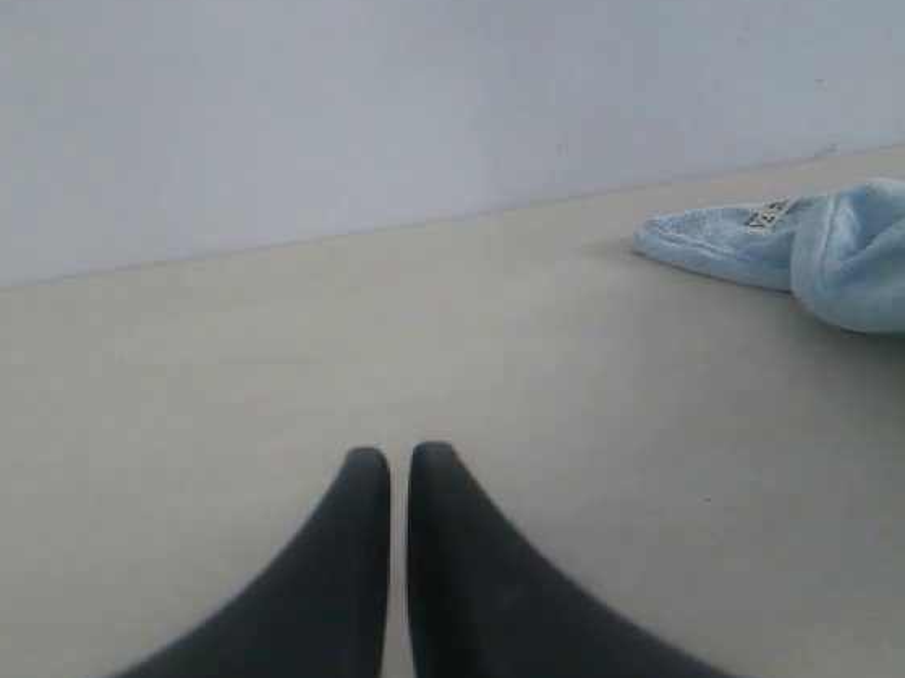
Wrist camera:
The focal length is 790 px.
How far does the hand have to reach forward to get level with the towel seen at (841, 250)? Reply in plain English.
The towel seen at (841, 250) lies ahead of the gripper tips, along the gripper axis, by 0.354m.
Say whether the arm needs to shift left or right to align with the towel seen at (841, 250). Reply in plain English.
To grasp the towel seen at (841, 250), the jaws have to slide right.
